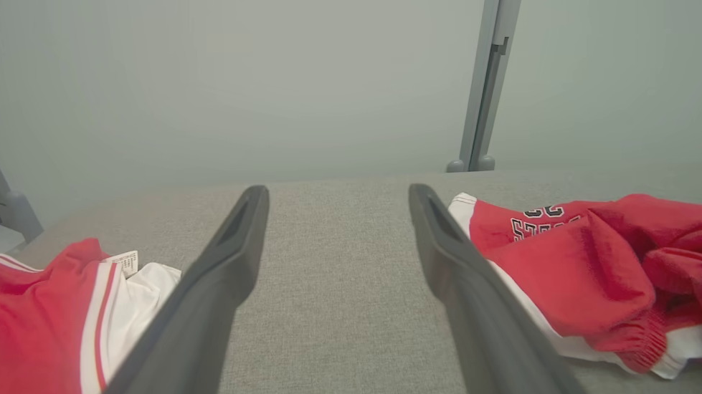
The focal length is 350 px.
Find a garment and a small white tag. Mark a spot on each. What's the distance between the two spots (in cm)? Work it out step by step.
Garment: pixel (655, 281), depth ≈ 23.7 cm
Small white tag: pixel (126, 258), depth ≈ 31.8 cm
Gap across the image ≈ 41.5 cm
Depth gap = 31.8 − 23.7 = 8.1 cm
Distance = √(gap across the image² + depth gap²) = √(41.5² + 8.1²) = 42.3 cm
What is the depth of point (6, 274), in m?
0.278
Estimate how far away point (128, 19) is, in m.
0.583
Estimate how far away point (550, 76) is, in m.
0.730
